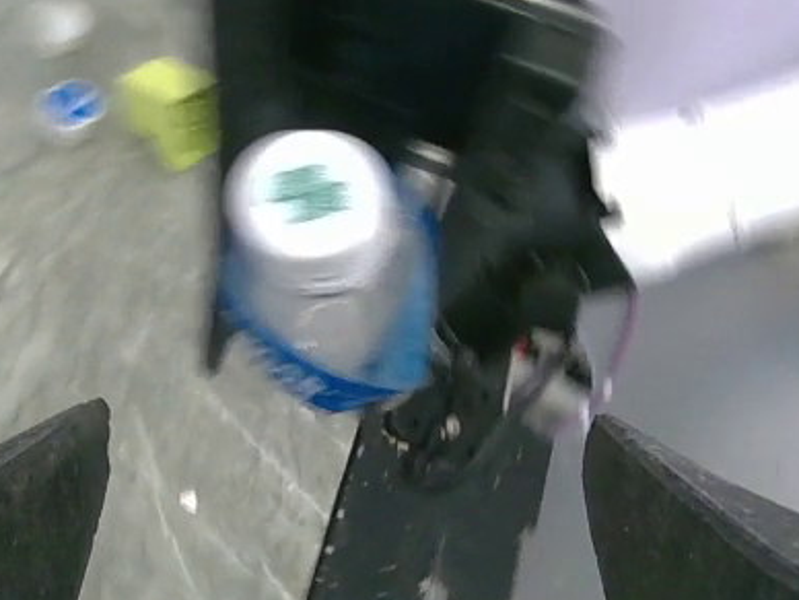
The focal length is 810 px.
Of the yellow-green block seen at x=167, y=95 and the white bottle cap seen at x=309, y=194, is the yellow-green block seen at x=167, y=95 the one that isn't nearer the camera?
Answer: Yes
If the image is cropped to the columns between its right edge and the yellow-green block seen at x=167, y=95's center, is the white bottle cap seen at x=309, y=194's center inside the crop?
Answer: Yes
A time-of-flight sensor at the camera times light round trips. Which gives the shorter round trip: the white bottle cap seen at x=309, y=194 or the yellow-green block seen at x=167, y=95?
Answer: The white bottle cap
Someone named the side of the white bottle cap seen at x=309, y=194 that the yellow-green block seen at x=167, y=95 is on and got it wrong. Which side did they name, right or left?
Answer: Right
